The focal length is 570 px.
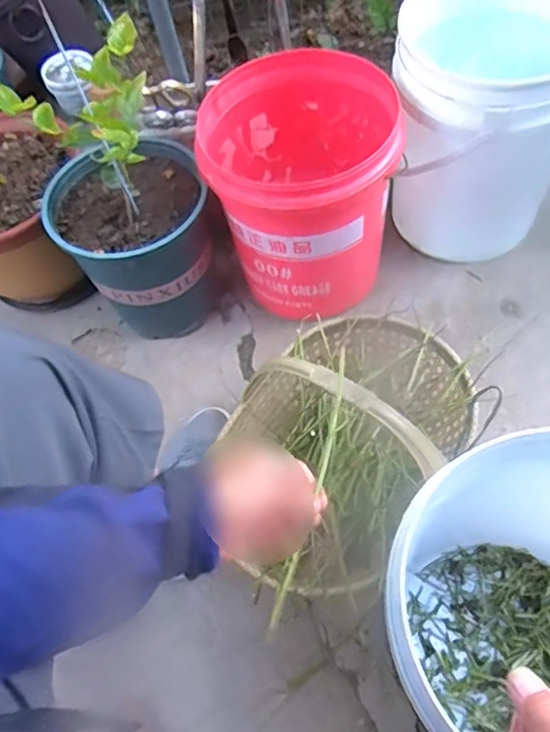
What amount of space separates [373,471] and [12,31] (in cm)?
105.0

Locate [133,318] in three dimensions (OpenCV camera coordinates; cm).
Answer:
(-27.8, -9.1, 114.6)

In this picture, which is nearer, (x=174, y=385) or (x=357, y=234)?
(x=357, y=234)

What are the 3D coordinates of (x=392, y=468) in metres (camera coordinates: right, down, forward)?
(0.159, 0.140, 0.766)

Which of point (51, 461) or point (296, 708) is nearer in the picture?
point (51, 461)

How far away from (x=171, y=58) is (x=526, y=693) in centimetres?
107.9

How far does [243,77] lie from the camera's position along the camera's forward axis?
3.082ft

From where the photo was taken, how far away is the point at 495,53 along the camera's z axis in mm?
952

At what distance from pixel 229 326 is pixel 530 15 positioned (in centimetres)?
69.1

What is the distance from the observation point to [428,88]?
851 millimetres

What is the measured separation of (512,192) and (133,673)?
953 millimetres

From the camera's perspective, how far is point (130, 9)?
1393 millimetres

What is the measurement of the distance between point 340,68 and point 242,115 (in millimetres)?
171

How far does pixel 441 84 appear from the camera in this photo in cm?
83.1

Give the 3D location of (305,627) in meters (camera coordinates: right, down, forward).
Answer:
(0.043, 0.368, 0.782)

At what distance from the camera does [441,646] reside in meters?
0.740

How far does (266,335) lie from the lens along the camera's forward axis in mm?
1063

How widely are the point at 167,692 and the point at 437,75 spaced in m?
0.932

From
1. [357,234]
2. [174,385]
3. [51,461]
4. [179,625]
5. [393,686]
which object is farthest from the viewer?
[174,385]

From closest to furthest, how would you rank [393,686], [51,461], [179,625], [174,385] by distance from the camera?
[51,461] → [393,686] → [179,625] → [174,385]

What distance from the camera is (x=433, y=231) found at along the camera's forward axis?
109.0 cm

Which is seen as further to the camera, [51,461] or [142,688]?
[142,688]

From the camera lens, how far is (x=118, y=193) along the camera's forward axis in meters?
0.952
